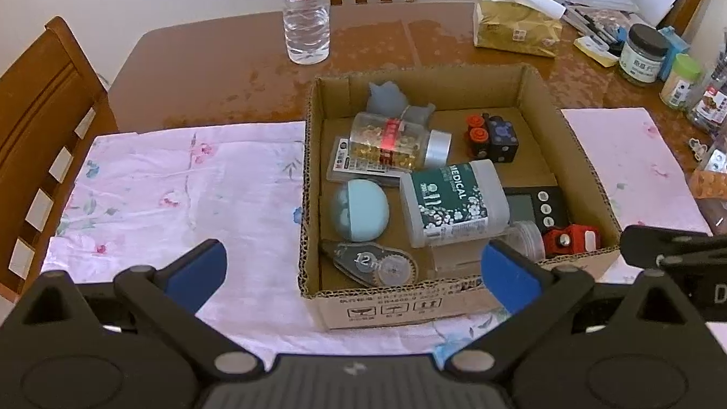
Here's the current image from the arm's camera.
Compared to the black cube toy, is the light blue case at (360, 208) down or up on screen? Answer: down
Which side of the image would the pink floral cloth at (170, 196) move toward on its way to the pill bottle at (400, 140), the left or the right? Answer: right
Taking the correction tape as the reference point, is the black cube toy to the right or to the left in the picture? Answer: right
